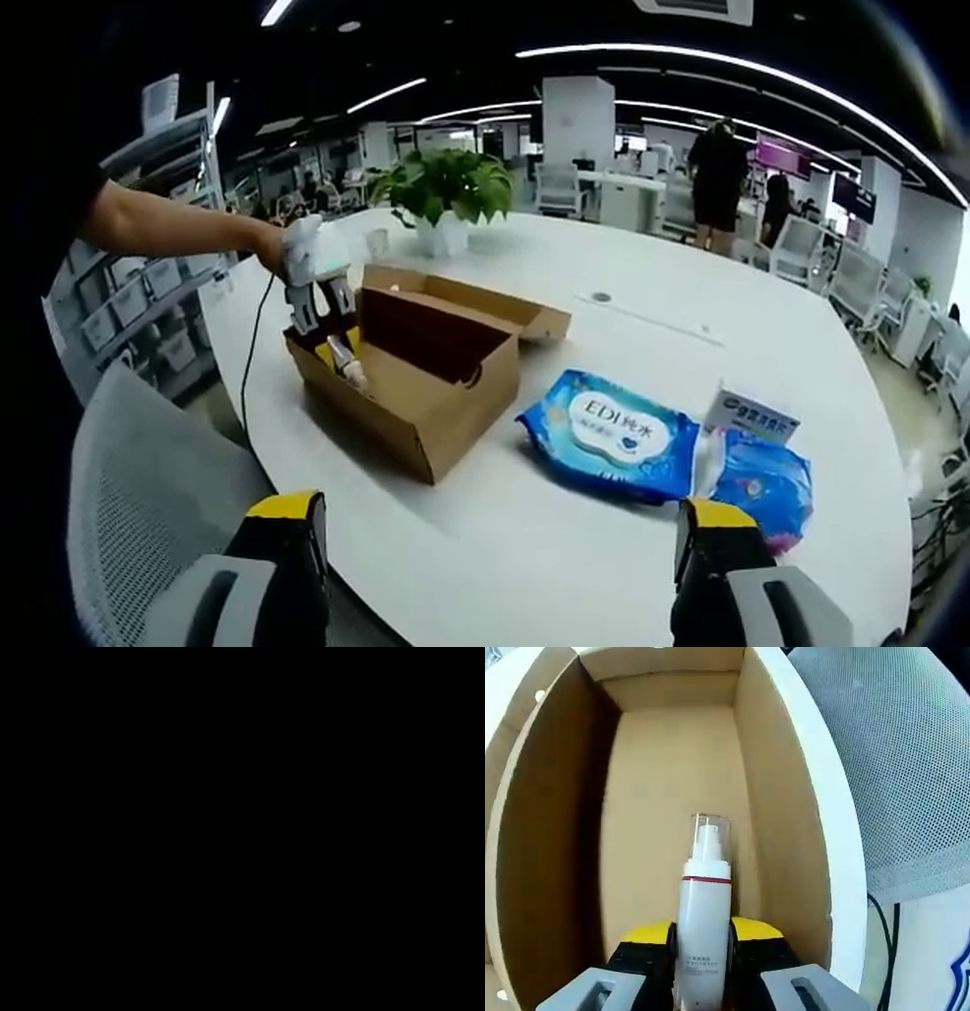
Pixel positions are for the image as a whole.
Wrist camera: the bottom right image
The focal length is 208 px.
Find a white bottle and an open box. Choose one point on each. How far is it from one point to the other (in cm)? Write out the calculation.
White bottle: at (705, 935), depth ≈ 9.6 cm
Open box: at (538, 841), depth ≈ 9.9 cm
Offset in the image plane ≈ 11.3 cm
Depth offset = 9.9 - 9.6 = 0.3 cm
Total distance = √(offset in the image plane² + depth offset²) = √(11.3² + 0.3²) = 11.3 cm
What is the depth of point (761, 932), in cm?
8.7
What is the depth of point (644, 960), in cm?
6.6
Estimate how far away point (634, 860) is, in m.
0.155
